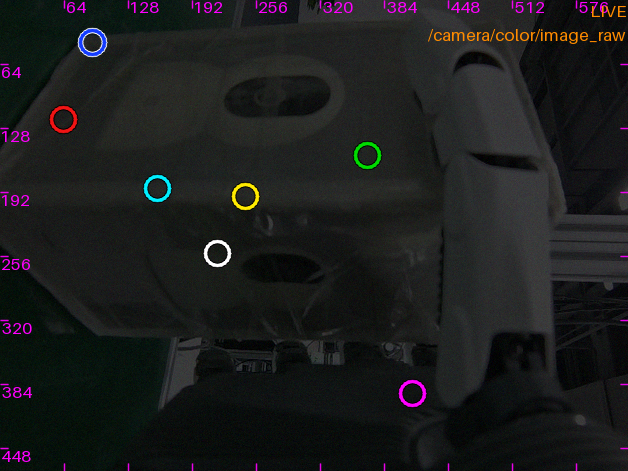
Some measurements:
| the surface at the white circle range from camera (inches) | 7.7 |
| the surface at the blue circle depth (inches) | 8.8 |
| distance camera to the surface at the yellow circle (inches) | 6.9 |
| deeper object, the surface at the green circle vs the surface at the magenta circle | surface at the green circle |
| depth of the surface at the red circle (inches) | 6.7 |
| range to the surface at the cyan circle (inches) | 7.1 |
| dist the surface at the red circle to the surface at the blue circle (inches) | 3.0 |
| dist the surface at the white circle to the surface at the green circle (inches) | 3.0 |
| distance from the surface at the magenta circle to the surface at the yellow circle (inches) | 3.9 |
